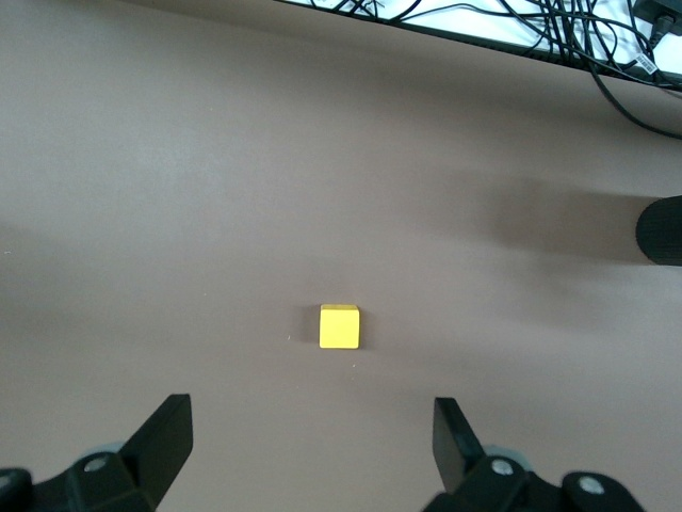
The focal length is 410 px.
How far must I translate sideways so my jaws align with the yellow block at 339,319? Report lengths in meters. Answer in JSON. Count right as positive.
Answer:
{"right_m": 0.009}
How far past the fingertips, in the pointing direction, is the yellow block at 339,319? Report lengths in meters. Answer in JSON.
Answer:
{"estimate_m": 0.358}
